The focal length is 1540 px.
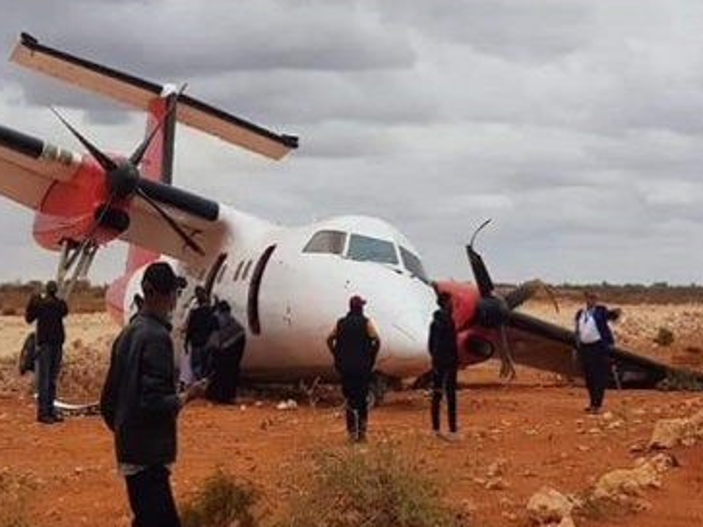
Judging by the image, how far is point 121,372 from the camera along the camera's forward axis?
733 cm

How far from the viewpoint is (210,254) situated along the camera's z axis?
25110mm

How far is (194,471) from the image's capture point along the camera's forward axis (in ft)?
47.6

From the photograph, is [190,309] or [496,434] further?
[190,309]

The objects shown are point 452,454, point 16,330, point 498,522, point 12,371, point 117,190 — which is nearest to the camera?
point 498,522

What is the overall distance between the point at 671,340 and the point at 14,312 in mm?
34529

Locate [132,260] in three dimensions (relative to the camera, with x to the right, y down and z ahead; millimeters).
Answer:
(-4032, -53, 28211)

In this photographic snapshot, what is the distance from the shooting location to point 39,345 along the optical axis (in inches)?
800

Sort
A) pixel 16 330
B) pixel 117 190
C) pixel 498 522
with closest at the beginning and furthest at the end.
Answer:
pixel 498 522
pixel 117 190
pixel 16 330

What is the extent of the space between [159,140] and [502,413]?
940cm

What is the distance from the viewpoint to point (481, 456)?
15.5 meters

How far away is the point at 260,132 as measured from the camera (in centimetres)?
2646

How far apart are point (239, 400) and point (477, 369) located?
13.0 m

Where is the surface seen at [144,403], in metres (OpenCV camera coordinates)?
(-0.97, 0.66, 7.19)

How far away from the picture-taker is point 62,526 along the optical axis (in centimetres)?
1152

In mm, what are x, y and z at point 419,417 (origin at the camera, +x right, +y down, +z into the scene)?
(884, 2010, 20156)

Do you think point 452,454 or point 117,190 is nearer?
point 452,454

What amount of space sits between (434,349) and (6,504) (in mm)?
6463

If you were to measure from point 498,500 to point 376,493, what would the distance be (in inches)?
70.0

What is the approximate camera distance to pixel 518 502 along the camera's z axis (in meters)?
12.2

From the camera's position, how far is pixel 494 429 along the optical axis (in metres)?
18.7

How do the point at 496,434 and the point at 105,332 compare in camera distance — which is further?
the point at 105,332

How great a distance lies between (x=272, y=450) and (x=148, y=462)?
9300mm
